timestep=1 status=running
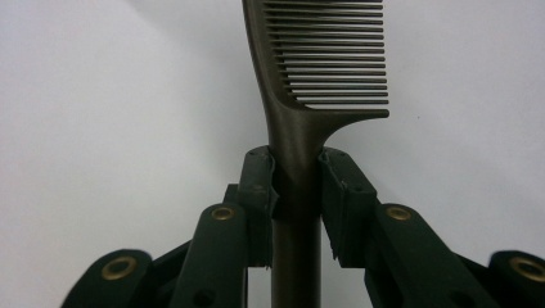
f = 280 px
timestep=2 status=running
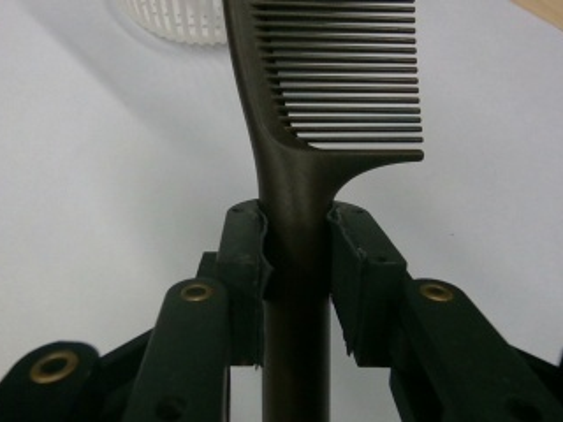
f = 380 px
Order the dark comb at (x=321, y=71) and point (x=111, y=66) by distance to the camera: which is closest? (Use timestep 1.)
the dark comb at (x=321, y=71)
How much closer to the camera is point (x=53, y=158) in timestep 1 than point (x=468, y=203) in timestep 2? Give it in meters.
0.049 m
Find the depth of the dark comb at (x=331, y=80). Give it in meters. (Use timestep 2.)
0.096 m
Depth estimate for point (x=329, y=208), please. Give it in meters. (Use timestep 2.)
0.095 m
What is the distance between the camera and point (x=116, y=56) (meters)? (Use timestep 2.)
0.224 m
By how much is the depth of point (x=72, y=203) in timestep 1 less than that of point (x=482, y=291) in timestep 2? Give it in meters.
0.037 m
